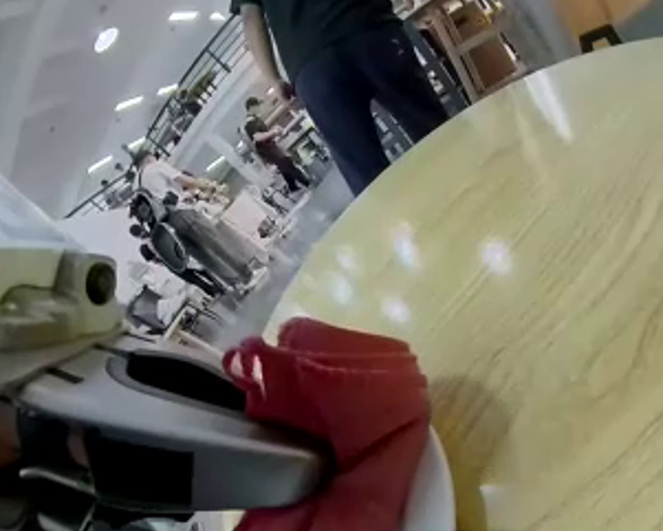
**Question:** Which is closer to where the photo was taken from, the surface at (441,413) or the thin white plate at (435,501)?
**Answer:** The thin white plate at (435,501).

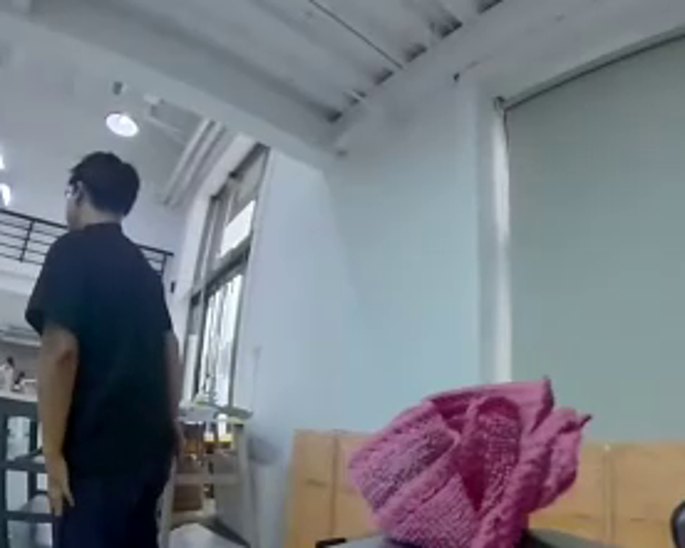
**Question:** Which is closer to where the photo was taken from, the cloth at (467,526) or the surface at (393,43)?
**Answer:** The cloth at (467,526).

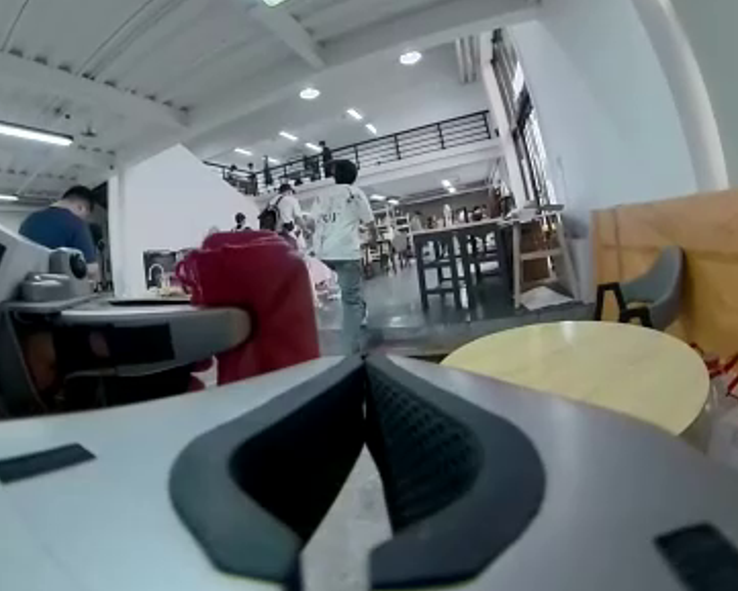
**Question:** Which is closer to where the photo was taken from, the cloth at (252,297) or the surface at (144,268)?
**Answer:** The cloth at (252,297).

